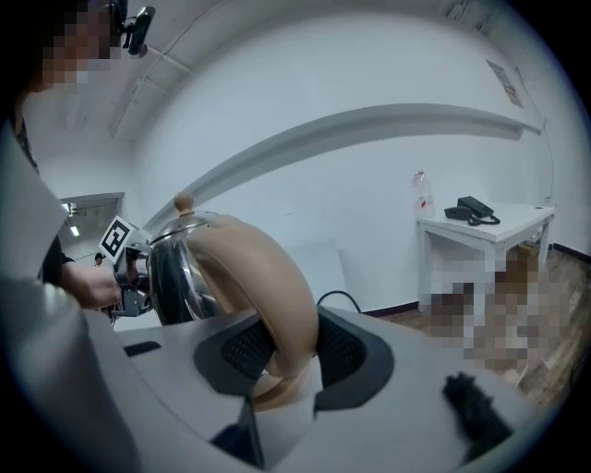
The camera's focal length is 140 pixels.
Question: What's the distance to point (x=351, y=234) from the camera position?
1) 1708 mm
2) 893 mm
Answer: 2

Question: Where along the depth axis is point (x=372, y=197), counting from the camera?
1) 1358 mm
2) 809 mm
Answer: 2

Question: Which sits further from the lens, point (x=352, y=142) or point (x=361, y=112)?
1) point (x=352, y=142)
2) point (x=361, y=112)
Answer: 1

